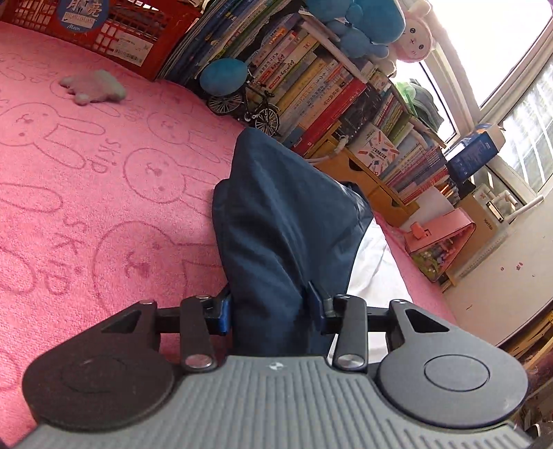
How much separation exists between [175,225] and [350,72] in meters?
0.484

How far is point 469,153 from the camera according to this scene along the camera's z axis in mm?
690

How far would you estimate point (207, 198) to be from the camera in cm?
22.6

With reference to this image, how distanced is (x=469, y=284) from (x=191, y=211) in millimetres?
937

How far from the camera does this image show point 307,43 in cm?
39.8

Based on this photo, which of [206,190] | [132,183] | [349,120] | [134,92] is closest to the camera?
[132,183]

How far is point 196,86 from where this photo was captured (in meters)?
0.372

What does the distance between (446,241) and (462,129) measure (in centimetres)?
52.9

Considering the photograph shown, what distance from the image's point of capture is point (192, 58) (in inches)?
13.41

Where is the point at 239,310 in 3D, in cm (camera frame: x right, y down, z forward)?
(-1.7, 4.1, 11.6)

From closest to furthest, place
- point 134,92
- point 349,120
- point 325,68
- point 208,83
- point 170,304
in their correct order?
point 170,304 → point 134,92 → point 208,83 → point 325,68 → point 349,120

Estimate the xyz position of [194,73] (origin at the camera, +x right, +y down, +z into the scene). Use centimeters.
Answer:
(-13.3, -24.8, 35.8)

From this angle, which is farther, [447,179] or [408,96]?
[447,179]

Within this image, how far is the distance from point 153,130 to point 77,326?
215mm

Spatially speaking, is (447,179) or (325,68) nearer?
(325,68)

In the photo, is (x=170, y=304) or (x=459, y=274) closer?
(x=170, y=304)

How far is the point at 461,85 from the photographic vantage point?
2.127ft

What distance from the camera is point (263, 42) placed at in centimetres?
37.3

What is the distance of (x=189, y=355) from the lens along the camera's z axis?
60 millimetres

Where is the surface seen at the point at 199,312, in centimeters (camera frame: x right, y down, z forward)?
(-2.7, 3.1, 8.5)

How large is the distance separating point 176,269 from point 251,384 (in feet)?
0.378

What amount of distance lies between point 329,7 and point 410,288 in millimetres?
598

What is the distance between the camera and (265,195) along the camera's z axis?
0.148 meters
